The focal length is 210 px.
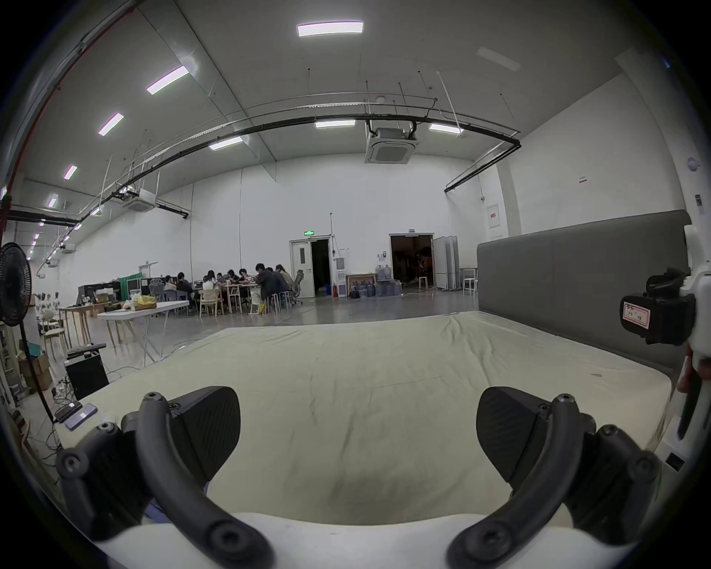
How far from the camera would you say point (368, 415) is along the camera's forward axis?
46.8 centimetres

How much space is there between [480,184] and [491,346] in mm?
9229

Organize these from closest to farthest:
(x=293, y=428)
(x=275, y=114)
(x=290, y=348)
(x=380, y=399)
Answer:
1. (x=293, y=428)
2. (x=380, y=399)
3. (x=290, y=348)
4. (x=275, y=114)

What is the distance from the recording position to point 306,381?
0.66 meters

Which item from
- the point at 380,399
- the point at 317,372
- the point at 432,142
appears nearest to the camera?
the point at 380,399

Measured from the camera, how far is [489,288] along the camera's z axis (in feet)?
4.22

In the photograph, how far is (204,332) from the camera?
316.2cm

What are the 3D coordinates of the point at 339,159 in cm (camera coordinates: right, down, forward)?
(-60.2, -466.9, 692.8)

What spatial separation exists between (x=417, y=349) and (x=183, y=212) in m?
9.58

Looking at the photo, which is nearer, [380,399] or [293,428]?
[293,428]

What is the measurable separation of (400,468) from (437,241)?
24.412 ft

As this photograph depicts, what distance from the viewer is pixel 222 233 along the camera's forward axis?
6.82 m

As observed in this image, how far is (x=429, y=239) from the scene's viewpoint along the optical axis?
775.4cm

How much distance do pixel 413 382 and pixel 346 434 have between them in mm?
292

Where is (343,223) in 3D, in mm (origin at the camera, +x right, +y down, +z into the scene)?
(-424, -2152, 7139)

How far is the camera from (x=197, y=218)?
6669 millimetres

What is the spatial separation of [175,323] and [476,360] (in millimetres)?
5569

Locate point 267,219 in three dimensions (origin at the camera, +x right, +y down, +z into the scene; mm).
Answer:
(-3166, -2380, 6932)

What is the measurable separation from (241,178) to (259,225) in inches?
85.97

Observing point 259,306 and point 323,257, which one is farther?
point 323,257

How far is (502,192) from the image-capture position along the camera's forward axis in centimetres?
609.6

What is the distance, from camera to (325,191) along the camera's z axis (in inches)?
275.86

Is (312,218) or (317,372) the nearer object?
(317,372)
